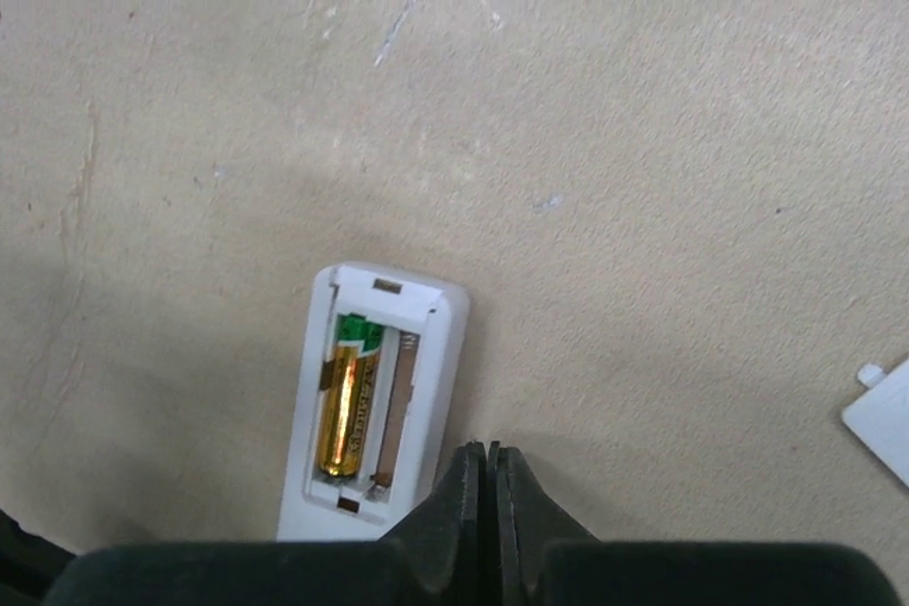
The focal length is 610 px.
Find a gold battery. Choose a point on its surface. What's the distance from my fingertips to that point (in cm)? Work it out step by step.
Where the fingertips would meet: pixel (490, 452), depth ~ 14.8 cm
Gold battery: pixel (348, 371), depth ~ 14.8 cm
Ahead = object depth - fingertip depth = 14.8 - 14.8 = 0.0 cm
Right of the fingertips ~ -3.4 cm
Down from the fingertips ~ -2.0 cm
Straight-line distance = sqrt(ahead**2 + right**2 + down**2) = sqrt(0.0**2 + (-3.4)**2 + (-2.0)**2) = 3.9 cm
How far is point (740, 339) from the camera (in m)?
0.148
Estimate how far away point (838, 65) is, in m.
0.133
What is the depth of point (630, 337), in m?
0.153
